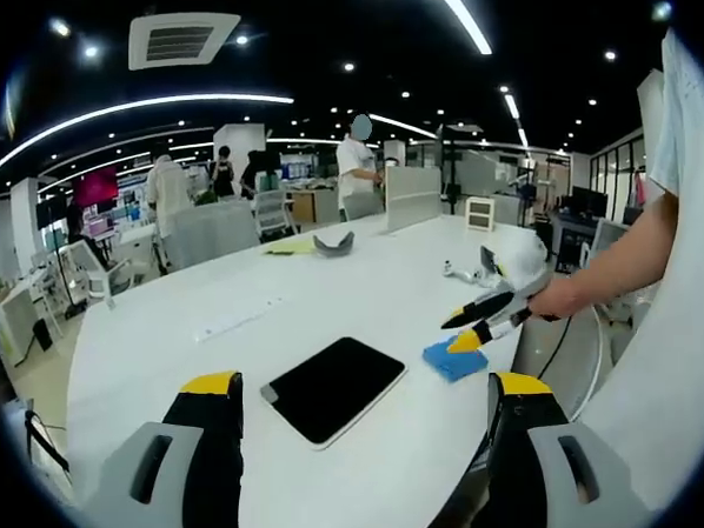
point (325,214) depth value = 195 in
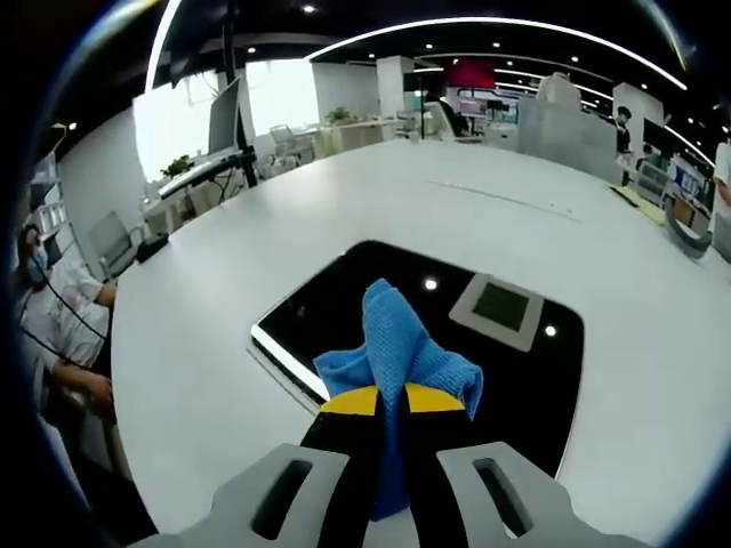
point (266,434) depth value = 4 in
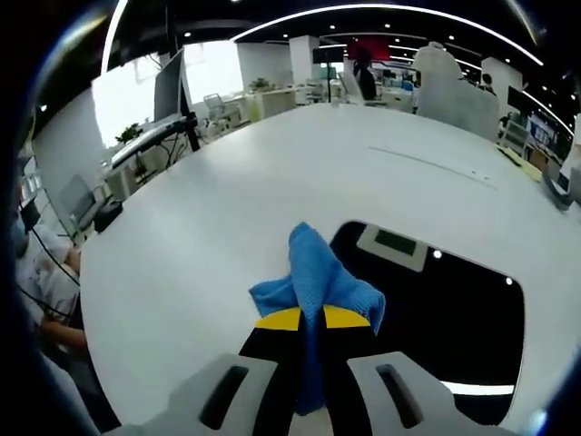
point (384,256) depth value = 6 in
